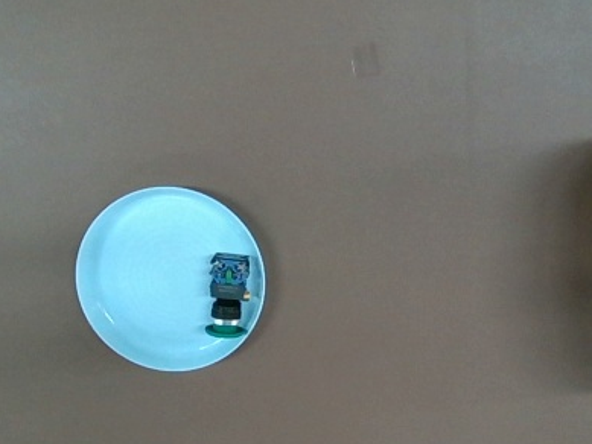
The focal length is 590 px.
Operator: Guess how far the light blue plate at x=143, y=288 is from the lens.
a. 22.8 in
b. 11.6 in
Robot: a. 22.8 in
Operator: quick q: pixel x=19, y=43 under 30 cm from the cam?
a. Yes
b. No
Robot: b. No
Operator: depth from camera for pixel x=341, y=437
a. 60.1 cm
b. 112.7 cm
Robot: a. 60.1 cm
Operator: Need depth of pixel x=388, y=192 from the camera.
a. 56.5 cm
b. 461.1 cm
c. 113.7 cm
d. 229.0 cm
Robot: a. 56.5 cm
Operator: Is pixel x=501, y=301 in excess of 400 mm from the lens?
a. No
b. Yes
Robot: b. Yes
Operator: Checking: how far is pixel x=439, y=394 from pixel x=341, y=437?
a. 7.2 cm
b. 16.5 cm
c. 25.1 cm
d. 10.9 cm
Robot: d. 10.9 cm
